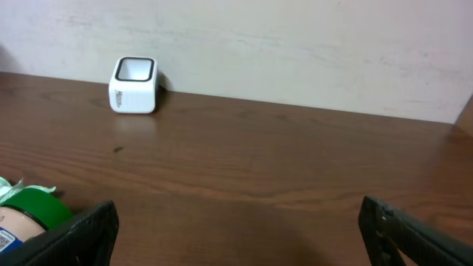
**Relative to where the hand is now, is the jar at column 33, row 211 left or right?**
The jar at column 33, row 211? left.

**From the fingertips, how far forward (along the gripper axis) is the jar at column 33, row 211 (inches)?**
About 3.4 inches along the axis.

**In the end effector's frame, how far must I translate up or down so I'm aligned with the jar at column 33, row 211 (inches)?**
You'd move 3.0 inches down.

